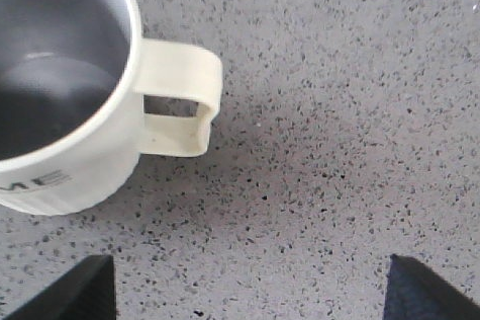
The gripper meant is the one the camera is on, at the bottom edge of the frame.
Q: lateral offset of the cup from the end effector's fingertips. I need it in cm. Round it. Left by 10 cm
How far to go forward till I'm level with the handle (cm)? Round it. 6 cm
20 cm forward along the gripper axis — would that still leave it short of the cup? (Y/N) N
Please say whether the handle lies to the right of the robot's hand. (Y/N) N
